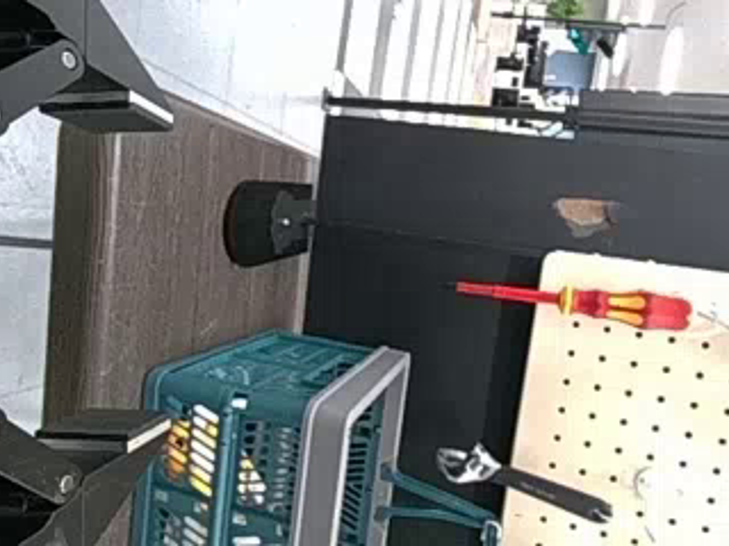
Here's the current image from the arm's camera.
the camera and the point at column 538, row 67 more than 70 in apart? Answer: Yes.
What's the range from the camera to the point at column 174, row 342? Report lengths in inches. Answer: Maybe 15.7 in.
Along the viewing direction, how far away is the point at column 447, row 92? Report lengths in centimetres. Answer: Around 373.4 cm.
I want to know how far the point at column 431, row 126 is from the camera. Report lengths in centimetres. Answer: 58.0 cm from the camera.
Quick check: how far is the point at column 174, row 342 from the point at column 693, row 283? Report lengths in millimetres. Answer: My estimate is 459 mm.
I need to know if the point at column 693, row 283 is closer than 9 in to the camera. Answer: No.
